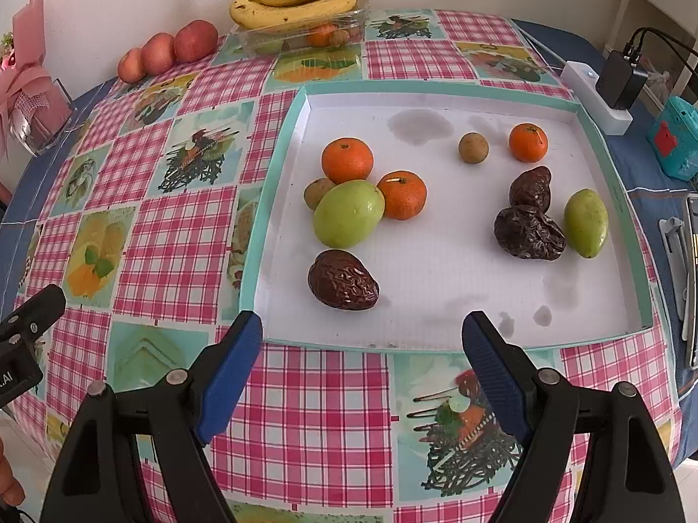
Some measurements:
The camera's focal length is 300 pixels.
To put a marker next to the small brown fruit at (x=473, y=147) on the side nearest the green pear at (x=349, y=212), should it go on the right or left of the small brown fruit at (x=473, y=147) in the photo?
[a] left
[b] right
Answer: [a] left
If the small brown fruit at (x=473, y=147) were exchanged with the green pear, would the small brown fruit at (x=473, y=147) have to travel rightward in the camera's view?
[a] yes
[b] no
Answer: [b] no
